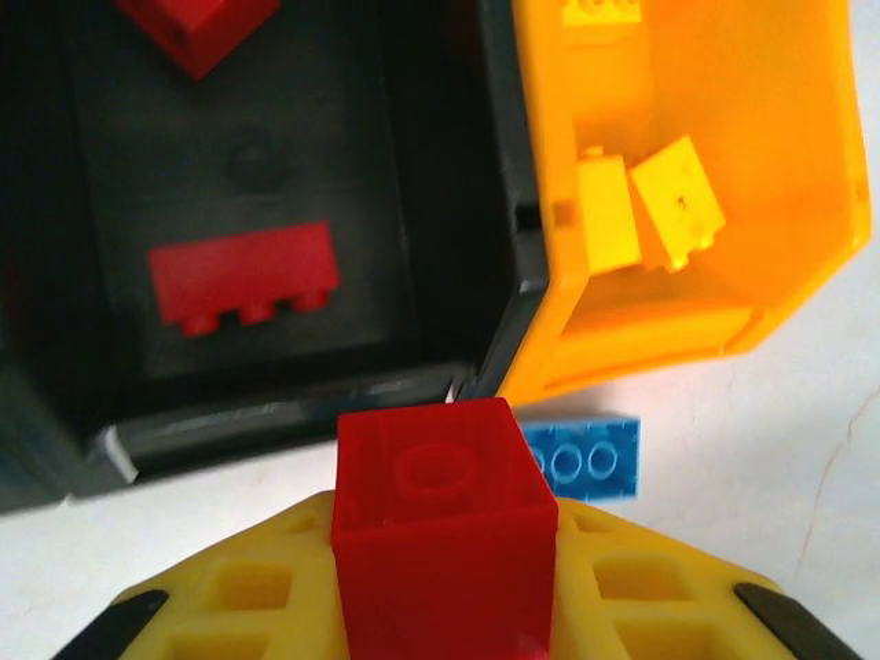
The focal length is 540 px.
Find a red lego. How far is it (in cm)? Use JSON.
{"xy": [440, 516], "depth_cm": 7.8}
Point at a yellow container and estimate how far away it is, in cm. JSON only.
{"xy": [770, 275], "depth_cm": 19.8}
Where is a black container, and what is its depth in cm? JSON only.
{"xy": [414, 378], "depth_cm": 15.6}
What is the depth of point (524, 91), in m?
0.129
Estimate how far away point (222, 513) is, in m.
0.180
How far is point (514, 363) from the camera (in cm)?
15.8
